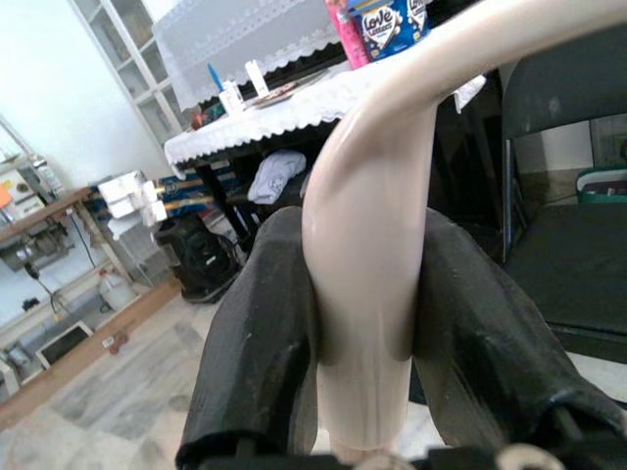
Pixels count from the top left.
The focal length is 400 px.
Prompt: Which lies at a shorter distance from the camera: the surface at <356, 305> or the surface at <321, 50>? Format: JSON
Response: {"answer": "surface at <356, 305>"}

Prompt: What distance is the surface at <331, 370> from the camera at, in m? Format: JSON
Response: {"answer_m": 0.08}

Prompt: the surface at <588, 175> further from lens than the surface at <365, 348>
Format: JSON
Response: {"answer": true}

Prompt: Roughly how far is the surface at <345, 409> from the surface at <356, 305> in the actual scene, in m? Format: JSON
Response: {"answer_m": 0.03}

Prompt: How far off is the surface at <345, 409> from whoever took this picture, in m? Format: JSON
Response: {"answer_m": 0.09}

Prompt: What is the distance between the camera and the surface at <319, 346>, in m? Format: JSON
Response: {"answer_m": 0.07}

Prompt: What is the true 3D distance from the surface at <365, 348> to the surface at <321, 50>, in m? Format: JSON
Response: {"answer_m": 1.39}

